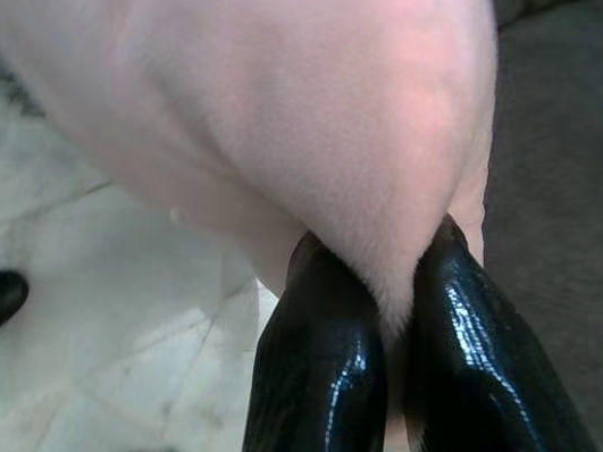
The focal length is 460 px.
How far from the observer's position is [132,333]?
0.685m

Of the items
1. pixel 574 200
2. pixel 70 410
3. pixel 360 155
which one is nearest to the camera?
pixel 360 155

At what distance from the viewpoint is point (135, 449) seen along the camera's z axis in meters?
0.647

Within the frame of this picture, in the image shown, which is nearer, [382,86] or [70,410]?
[382,86]

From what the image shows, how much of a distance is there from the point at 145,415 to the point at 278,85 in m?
0.700

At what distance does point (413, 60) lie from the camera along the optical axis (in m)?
0.062

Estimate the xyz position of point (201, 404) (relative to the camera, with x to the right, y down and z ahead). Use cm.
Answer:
(-14.8, 26.2, 67.4)

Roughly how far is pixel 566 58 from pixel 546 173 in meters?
0.101

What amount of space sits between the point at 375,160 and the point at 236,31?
2.8cm

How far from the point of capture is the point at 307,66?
62mm

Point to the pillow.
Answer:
[309,119]

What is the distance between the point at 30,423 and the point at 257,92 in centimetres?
73.9

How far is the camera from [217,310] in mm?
709

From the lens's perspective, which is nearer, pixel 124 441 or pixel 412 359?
pixel 412 359

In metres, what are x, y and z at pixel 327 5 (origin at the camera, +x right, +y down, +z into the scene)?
(0.004, -0.031, 0.062)

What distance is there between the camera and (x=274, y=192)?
66 mm

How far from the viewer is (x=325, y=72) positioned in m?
0.062

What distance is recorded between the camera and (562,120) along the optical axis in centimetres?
35.3
